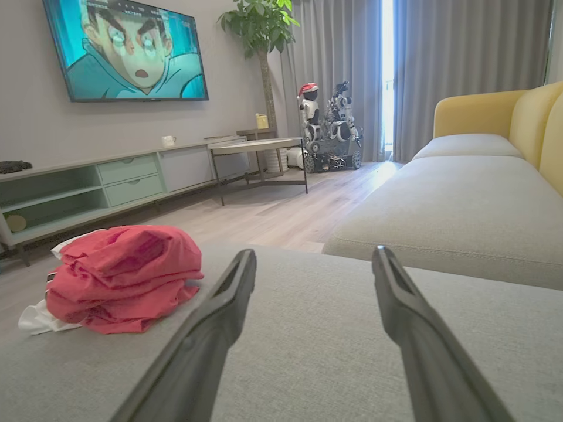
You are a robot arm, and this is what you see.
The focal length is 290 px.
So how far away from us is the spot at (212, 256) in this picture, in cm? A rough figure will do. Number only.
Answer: 55
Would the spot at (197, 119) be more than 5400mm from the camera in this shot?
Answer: no
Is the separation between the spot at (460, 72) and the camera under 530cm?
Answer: yes
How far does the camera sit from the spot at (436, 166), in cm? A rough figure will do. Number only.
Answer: 114
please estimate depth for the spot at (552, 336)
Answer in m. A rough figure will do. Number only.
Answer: 0.23
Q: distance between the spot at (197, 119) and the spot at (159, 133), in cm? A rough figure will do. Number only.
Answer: 46
